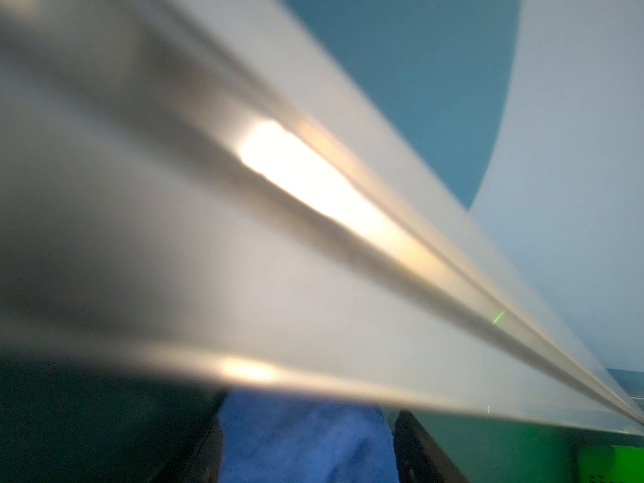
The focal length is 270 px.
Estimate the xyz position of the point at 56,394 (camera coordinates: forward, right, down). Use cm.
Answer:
(7.3, -7.7, 4.1)

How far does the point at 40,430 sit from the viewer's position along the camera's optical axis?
7.0 centimetres

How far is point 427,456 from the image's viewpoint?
0.228 feet

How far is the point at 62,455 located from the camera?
0.072 meters

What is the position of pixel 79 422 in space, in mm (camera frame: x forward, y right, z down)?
(76, -72, 50)

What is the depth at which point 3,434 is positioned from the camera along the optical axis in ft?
0.216

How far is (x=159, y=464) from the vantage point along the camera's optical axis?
8.7cm

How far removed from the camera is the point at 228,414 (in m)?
0.102

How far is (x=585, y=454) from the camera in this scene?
1.554 ft

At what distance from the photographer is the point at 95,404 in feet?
0.258

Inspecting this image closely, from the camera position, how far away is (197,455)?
0.067 m

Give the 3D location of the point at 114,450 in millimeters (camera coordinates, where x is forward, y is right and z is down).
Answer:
(80, -65, 60)
